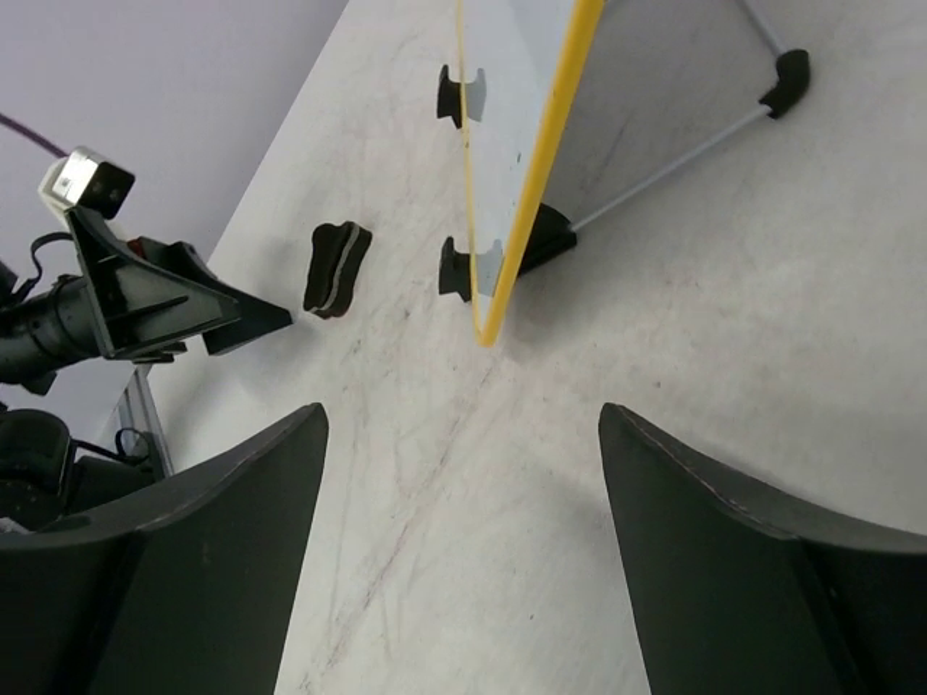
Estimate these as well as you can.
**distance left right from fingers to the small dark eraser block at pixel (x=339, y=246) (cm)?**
Best guess: 9.0 centimetres to the left.

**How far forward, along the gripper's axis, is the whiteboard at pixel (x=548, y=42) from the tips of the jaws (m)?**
The whiteboard at pixel (x=548, y=42) is 0.076 metres ahead.

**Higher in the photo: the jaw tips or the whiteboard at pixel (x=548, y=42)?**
The whiteboard at pixel (x=548, y=42) is higher in the photo.

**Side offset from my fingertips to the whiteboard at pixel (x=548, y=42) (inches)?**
It comes to 0.9 inches to the right.

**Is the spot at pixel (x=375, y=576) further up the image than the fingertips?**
No.

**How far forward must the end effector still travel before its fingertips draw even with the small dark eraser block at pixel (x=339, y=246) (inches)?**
Around 9.4 inches to go.

